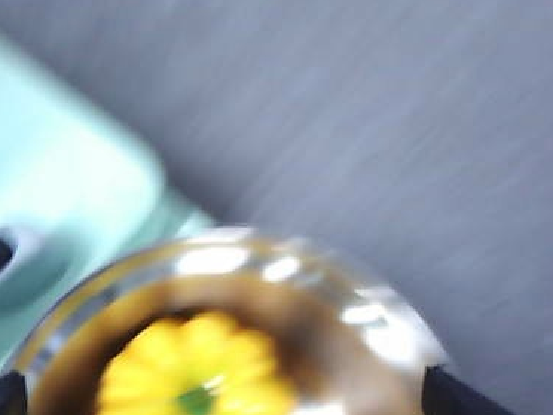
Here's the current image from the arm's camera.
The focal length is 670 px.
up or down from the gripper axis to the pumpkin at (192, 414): down
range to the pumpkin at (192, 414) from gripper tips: 5.3 in
